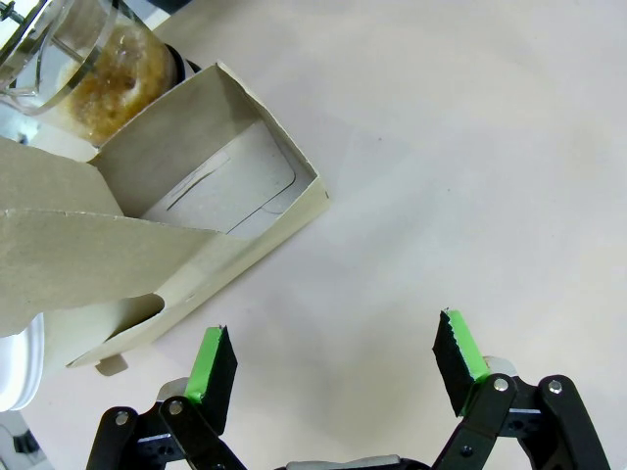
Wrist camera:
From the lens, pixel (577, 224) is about 8.4 in away.
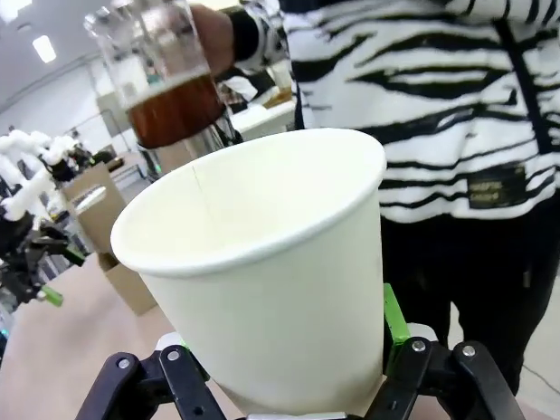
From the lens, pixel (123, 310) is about 19.4 in away.
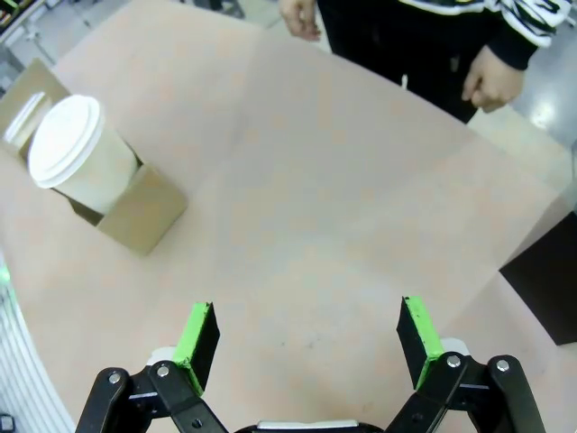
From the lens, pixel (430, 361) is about 3.7 in away.
